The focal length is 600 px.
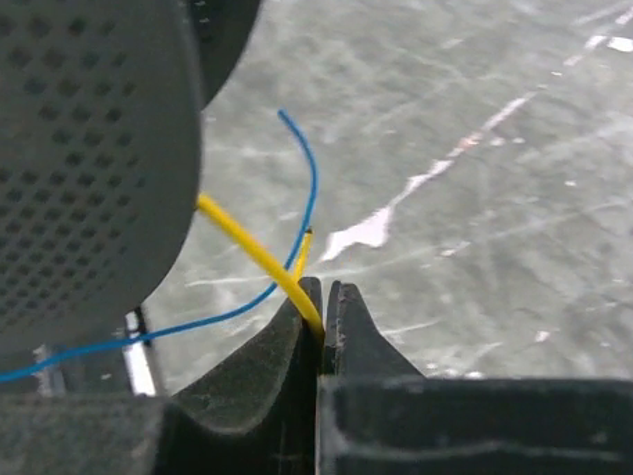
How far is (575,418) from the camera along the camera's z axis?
0.032 meters

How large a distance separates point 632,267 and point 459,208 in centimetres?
7.0

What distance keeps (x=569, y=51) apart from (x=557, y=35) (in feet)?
0.036

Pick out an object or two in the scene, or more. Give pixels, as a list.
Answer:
- loose blue wire (315, 177)
- thin yellow cable (248, 247)

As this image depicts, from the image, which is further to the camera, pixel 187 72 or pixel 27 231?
pixel 27 231

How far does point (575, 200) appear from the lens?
0.216m

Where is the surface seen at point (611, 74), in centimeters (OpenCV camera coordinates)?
(11.4, -6.3, 22.4)

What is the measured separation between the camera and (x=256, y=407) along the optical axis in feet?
0.242

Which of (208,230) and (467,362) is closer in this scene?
(467,362)

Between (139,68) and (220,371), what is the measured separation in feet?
0.144

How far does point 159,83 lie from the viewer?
3.09 inches

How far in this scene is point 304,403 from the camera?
76mm

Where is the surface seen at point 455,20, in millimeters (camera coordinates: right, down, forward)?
(65, -102, 275)

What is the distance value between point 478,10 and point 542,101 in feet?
0.201

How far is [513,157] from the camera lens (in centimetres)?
23.6

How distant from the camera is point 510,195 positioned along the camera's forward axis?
0.231 meters

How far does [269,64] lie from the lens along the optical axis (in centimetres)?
33.6

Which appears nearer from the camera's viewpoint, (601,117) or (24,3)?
(24,3)
